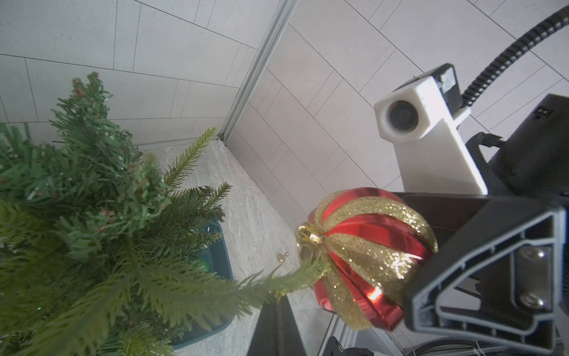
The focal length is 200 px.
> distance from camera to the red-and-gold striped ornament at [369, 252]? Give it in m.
0.099 meters, roughly.
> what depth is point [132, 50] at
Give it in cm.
About 40.3 centimeters from the camera.
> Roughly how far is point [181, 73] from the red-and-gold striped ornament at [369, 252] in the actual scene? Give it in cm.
Estimated: 58.6 centimeters.
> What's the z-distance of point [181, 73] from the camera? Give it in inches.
About 20.0 inches from the camera.
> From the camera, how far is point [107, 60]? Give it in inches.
The camera is 15.3 inches from point [107, 60].
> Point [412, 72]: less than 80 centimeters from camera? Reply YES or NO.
YES.
